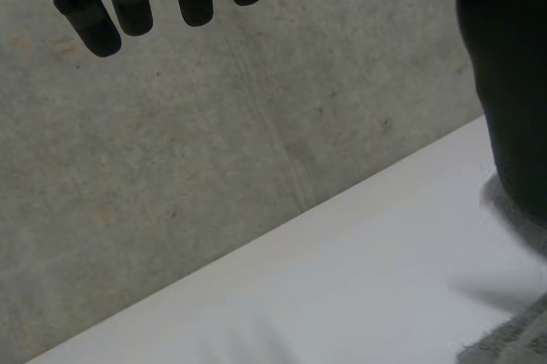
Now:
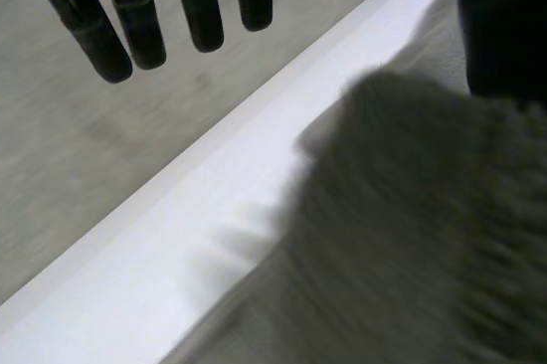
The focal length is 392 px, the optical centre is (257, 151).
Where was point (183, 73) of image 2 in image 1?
[373, 115]
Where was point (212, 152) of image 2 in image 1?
[404, 192]
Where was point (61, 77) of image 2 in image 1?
[280, 99]
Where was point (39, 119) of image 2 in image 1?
[257, 130]
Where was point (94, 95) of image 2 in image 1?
[301, 120]
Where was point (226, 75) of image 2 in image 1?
[408, 123]
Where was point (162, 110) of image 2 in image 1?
[349, 143]
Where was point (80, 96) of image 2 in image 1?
[290, 118]
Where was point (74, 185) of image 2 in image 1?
[269, 189]
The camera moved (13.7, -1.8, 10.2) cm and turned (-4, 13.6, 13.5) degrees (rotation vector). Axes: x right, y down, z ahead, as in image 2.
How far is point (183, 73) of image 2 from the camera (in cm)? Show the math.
Match in image 1: (373, 115)
Lens distortion: small
Corrected for the turn = (373, 115) rotated by (4, -13.6, -13.5) degrees = (264, 74)
Parallax in x = 264 - 183 = 81 px
Pixels from centre = 264 - 257 = 7 px
Depth = (focal length × move right - pixels from centre × move ahead) / parallax = (392 × 13.7 - 7 × 10.2) / 81 = (5370.4 - 71.4) / 81 = 5299 / 81 = 65.4 cm
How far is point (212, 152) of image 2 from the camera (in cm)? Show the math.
Match in image 1: (404, 192)
Lens distortion: small
Corrected for the turn = (404, 192) rotated by (4, -13.6, -13.5) degrees = (307, 140)
Parallax in x = 307 - 212 = 95 px
Pixels from centre = 307 - 257 = 50 px
Depth = (focal length × move right - pixels from centre × move ahead) / parallax = (392 × 13.7 - 50 × 10.2) / 95 = (5370.4 - 510) / 95 = 4860.4 / 95 = 51.2 cm
